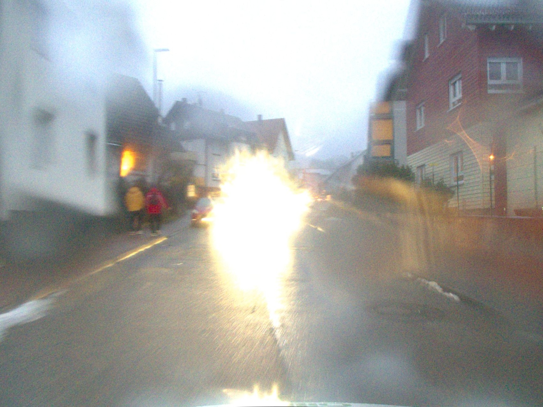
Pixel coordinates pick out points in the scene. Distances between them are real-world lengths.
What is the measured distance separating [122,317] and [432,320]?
3.95 m

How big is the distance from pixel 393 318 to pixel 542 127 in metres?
9.20

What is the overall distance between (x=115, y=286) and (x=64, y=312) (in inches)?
82.4

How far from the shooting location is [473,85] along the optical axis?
61.4 feet

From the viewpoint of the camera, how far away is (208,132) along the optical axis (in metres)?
61.9

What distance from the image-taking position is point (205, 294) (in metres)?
8.65

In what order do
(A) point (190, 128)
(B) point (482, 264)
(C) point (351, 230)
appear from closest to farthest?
(B) point (482, 264)
(C) point (351, 230)
(A) point (190, 128)

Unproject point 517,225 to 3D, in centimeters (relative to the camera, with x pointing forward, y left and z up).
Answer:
(1159, -523, -45)

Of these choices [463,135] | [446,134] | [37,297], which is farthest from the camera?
[446,134]

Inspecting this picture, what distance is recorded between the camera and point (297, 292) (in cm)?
901

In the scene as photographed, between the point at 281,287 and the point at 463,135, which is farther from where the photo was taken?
the point at 463,135

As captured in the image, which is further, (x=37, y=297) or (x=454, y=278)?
(x=454, y=278)

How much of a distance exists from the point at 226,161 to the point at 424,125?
4253 centimetres

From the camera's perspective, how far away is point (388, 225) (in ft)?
74.4

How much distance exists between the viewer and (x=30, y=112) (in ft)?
39.4

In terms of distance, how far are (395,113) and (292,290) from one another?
2914 centimetres

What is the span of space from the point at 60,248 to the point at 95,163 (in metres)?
3.67

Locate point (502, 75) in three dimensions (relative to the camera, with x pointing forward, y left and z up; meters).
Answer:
(18.23, -7.73, 4.08)

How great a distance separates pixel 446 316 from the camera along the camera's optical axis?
7.28 meters

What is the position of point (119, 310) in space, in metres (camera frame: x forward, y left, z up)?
(7.38, 2.04, -1.36)

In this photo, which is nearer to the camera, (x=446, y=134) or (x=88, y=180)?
(x=88, y=180)

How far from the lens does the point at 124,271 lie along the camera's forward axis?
10873 mm

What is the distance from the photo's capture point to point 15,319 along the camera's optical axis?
267 inches
